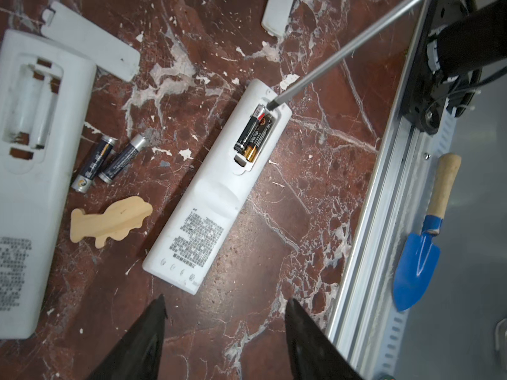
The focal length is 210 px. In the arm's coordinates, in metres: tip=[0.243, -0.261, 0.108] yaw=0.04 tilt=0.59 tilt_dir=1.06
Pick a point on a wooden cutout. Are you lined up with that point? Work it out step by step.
Wooden cutout: at (124, 215)
Where the gripper would land: (189, 260)
Error right in the picture ≈ -0.049 m
Error up in the picture ≈ 0.034 m
Picture right, in the arm's axes = (cos(yaw), sin(yaw)) = (cos(0.04), sin(0.04)) = (0.999, 0.040)
Picture up, in the arm's axes = (-sin(yaw), cos(yaw)) = (-0.040, 0.999)
Move = error right × picture right + error up × picture up = -0.049 × (0.999, 0.040) + 0.034 × (-0.040, 0.999) = (-0.050, 0.032) m
New position = tip + move = (0.243, -0.261) + (-0.050, 0.032) = (0.193, -0.229) m
Distance to move = √((-0.050)² + 0.032²) = 0.059 m
Lined up (within 0.02 m)? 0.059 ≥ 0.02, so no
